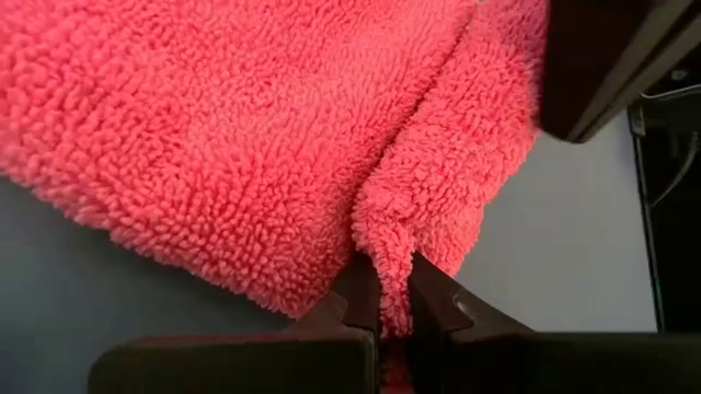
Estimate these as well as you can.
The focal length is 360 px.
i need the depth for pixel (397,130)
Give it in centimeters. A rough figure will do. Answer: About 12 cm from the camera.
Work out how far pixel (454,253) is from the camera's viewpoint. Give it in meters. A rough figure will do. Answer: About 0.11 m from the camera.
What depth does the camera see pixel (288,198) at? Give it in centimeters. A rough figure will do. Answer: Looks like 10 cm.
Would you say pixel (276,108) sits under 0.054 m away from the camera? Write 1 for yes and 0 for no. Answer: 0
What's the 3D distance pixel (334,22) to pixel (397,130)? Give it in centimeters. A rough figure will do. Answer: Roughly 4 cm.
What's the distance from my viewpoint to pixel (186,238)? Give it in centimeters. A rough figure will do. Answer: Roughly 8 cm from the viewpoint.
